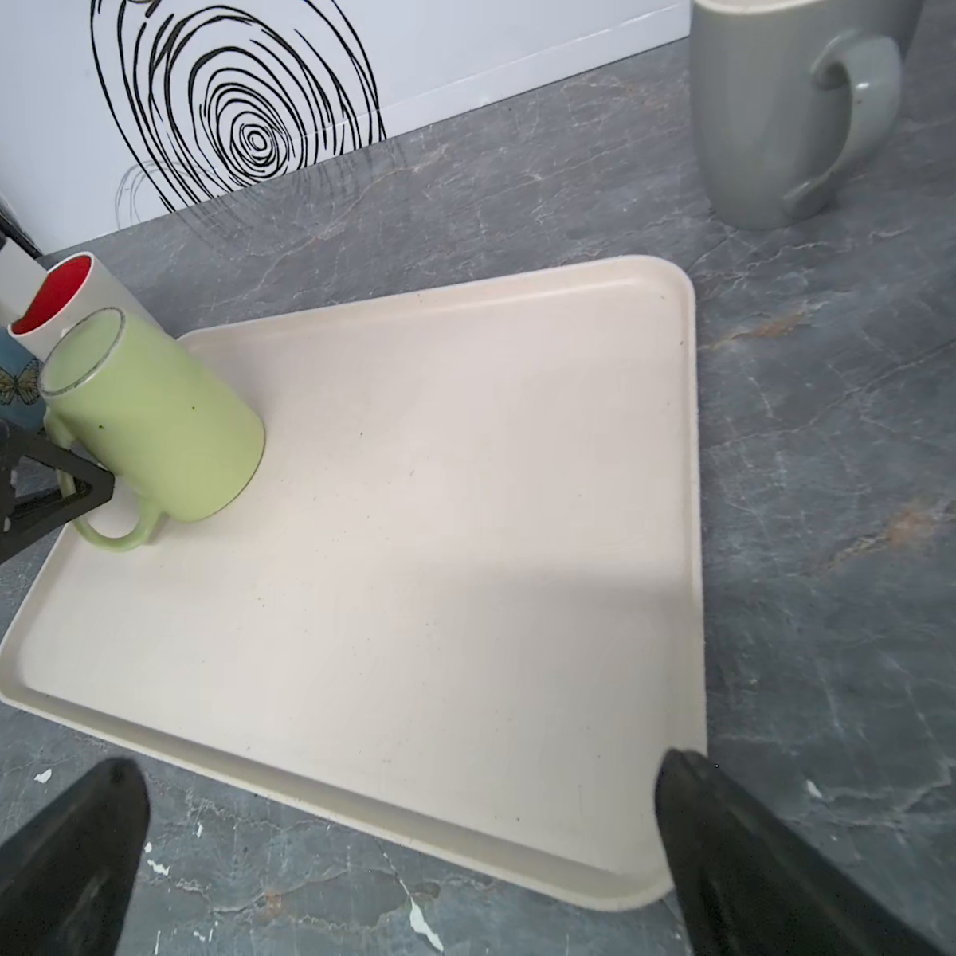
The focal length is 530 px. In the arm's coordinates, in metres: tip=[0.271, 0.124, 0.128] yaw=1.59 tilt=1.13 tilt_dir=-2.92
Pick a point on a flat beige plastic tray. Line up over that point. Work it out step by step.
Flat beige plastic tray: at (397, 539)
Where the gripper would land: (542, 834)
Gap right in the picture ≈ -0.054 m
Gap up in the picture ≈ 0.118 m
Picture right, in the arm's axes = (cos(yaw), sin(yaw)) = (cos(1.59), sin(1.59)) = (-0.019, 1.000)
Picture up, in the arm's axes = (-sin(yaw), cos(yaw)) = (-1.000, -0.019)
Move = gap right × picture right + gap up × picture up = -0.054 × (-0.019, 1.000) + 0.118 × (-1.000, -0.019) = (-0.117, -0.056) m
Goal = tip + move = (0.271, 0.124) + (-0.117, -0.056) = (0.154, 0.068) m
Distance to move = √((-0.117)² + (-0.056)²) = 0.130 m
Already lined up (within 0.02 m)? 0.130 ≥ 0.02, so no
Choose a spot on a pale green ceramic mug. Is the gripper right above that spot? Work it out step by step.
Pale green ceramic mug: at (162, 416)
Where the gripper would land: (542, 834)
Gap right in the picture ≈ -0.163 m
Gap up in the picture ≈ 0.178 m
Picture right, in the arm's axes = (cos(yaw), sin(yaw)) = (cos(1.59), sin(1.59)) = (-0.019, 1.000)
Picture up, in the arm's axes = (-sin(yaw), cos(yaw)) = (-1.000, -0.019)
Move = gap right × picture right + gap up × picture up = -0.163 × (-0.019, 1.000) + 0.178 × (-1.000, -0.019) = (-0.175, -0.166) m
Goal = tip + move = (0.271, 0.124) + (-0.175, -0.166) = (0.096, -0.042) m
Distance to move = √((-0.175)² + (-0.166)²) = 0.241 m
Lined up (within 0.02 m)? 0.241 ≥ 0.02, so no
